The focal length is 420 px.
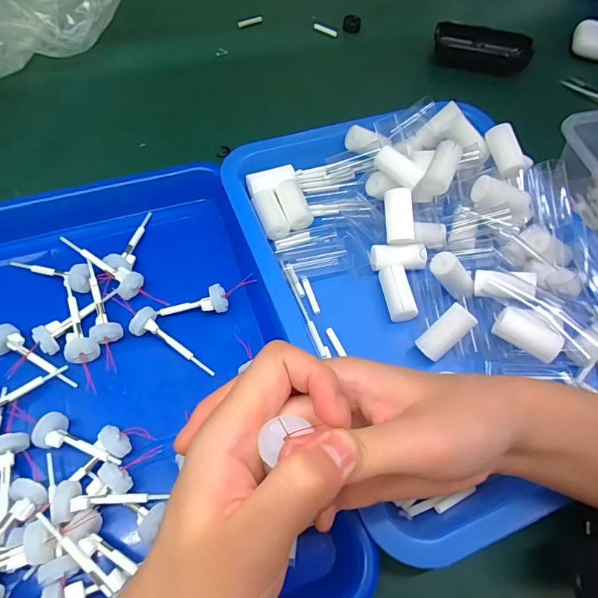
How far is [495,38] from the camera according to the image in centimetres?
48.7

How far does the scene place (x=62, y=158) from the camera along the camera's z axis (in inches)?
15.62

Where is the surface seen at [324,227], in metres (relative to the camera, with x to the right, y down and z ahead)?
(0.021, -0.058, 0.342)

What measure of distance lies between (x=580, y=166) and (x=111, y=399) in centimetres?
39.9

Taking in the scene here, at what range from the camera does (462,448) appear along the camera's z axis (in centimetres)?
15.5

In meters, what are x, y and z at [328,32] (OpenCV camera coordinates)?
(0.035, -0.321, 0.505)

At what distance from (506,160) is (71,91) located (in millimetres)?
426

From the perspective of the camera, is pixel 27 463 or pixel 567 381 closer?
pixel 27 463

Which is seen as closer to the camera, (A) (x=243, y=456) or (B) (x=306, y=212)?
(A) (x=243, y=456)

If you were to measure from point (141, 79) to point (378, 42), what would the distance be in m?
0.281

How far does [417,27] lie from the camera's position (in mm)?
522

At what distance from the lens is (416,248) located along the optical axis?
1.045 feet

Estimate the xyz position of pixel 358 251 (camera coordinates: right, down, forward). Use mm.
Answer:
(47, -38, 334)

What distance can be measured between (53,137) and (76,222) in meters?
0.113

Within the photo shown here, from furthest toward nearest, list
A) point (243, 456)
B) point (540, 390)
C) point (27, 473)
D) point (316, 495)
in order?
point (27, 473)
point (540, 390)
point (243, 456)
point (316, 495)

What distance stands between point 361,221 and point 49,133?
31.5cm

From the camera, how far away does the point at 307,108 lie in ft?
1.528

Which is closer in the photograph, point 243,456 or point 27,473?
point 243,456

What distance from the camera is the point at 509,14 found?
21.71 inches

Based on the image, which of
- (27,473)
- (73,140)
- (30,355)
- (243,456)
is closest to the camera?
(243,456)

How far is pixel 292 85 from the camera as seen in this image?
0.476m

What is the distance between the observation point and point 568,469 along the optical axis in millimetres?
201

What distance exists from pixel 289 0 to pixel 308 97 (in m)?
0.167
